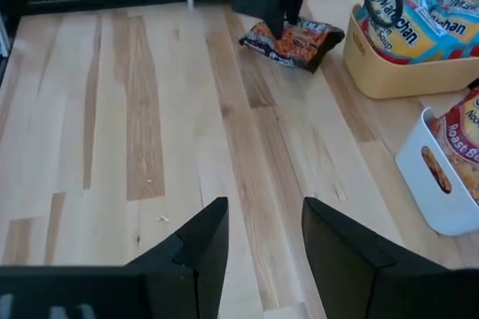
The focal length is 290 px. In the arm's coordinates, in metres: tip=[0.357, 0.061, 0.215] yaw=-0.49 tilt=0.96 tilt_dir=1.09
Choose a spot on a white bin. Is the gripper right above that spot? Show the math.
White bin: at (455, 216)
Spot straight below the gripper: (251, 302)
Gap right in the picture ≈ 0.215 m
Gap up in the picture ≈ 0.075 m
Picture right, in the arm's axes = (cos(yaw), sin(yaw)) = (cos(-0.49), sin(-0.49)) = (0.882, -0.471)
Picture up, in the arm's axes = (-sin(yaw), cos(yaw)) = (0.471, 0.882)
Move = gap right × picture right + gap up × picture up = 0.215 × (0.882, -0.471) + 0.075 × (0.471, 0.882) = (0.225, -0.035) m
Target = tip + move = (0.357, 0.061) + (0.225, -0.035) = (0.582, 0.026) m
Distance to move = √(0.225² + (-0.035)²) = 0.228 m
Lined up (within 0.02 m)? 0.228 ≥ 0.02, so no
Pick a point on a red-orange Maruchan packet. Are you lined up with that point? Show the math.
Red-orange Maruchan packet: at (475, 131)
Spot straight below the gripper: (251, 302)
Gap right in the picture ≈ 0.226 m
Gap up in the picture ≈ 0.140 m
Picture right, in the arm's axes = (cos(yaw), sin(yaw)) = (cos(-0.49), sin(-0.49)) = (0.882, -0.471)
Picture up, in the arm's axes = (-sin(yaw), cos(yaw)) = (0.471, 0.882)
Move = gap right × picture right + gap up × picture up = 0.226 × (0.882, -0.471) + 0.140 × (0.471, 0.882) = (0.265, 0.017) m
Target = tip + move = (0.357, 0.061) + (0.265, 0.017) = (0.622, 0.078) m
Distance to move = √(0.265² + 0.017²) = 0.266 m
Lined up (within 0.02 m)? 0.266 ≥ 0.02, so no
